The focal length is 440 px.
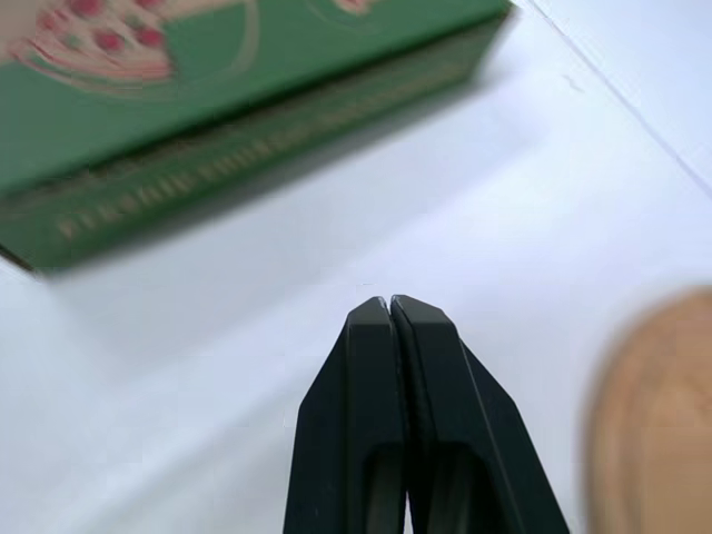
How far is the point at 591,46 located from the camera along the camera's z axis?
0.805 ft

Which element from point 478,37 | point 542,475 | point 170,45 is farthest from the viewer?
point 478,37

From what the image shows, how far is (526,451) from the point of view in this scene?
0.061 meters

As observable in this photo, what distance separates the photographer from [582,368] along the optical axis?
169 mm

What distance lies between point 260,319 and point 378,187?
0.251ft

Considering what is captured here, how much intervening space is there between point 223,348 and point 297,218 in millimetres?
59

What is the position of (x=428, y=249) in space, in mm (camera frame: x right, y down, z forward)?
(30, -8, 183)

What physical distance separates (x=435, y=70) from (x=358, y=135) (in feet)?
0.146

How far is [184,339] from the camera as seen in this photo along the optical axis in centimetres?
15.3

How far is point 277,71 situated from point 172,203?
0.060 m

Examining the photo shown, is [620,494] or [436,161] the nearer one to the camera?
[620,494]

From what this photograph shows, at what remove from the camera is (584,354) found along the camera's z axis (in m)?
0.171

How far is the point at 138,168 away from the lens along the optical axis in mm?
134

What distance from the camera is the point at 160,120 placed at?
5.11 inches

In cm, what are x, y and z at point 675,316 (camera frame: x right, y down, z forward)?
(13.8, 2.0, 18.6)

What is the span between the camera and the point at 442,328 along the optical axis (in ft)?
0.250

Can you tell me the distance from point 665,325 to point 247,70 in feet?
0.634

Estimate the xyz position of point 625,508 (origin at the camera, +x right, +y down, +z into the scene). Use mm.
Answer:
(92, 82, 147)

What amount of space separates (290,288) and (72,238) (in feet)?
0.247

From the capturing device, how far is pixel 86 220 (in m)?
0.141

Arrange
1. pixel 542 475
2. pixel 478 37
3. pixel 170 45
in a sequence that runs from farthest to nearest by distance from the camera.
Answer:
pixel 478 37 → pixel 170 45 → pixel 542 475

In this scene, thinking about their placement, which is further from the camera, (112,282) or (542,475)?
(112,282)
